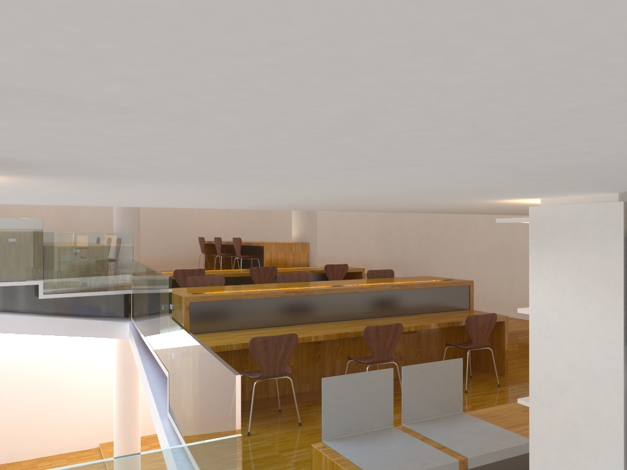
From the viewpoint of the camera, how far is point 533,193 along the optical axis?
1.65m

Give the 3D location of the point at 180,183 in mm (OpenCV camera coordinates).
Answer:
(-326, -126, 1337)

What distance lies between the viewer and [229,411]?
2.65 metres

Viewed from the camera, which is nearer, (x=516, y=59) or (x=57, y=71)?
(x=516, y=59)

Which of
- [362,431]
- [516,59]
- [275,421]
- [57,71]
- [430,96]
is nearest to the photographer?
[516,59]

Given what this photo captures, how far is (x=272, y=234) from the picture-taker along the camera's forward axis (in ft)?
40.1

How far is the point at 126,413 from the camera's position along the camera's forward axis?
29.3ft

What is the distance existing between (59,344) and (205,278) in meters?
6.33

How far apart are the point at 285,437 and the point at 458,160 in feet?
10.8

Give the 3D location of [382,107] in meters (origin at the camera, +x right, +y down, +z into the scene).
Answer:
(0.07, -0.13, 0.53)

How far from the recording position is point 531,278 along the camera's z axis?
6.29 ft

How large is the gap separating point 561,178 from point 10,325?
6.82 metres

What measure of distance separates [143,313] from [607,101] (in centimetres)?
599

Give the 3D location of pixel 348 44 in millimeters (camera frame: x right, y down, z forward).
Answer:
(23, -125, 357)

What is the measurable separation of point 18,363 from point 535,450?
33.4ft

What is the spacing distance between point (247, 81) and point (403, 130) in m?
0.26

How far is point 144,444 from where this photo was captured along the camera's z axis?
10469 millimetres

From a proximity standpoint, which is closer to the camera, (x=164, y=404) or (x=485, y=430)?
(x=485, y=430)

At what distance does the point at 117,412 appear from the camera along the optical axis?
29.3 ft

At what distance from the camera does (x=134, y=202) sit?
6.99 ft

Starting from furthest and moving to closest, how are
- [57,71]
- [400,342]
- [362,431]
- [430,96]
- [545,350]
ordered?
[400,342] > [362,431] > [545,350] > [430,96] > [57,71]

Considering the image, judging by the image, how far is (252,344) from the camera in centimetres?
387

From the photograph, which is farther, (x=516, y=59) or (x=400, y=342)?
(x=400, y=342)
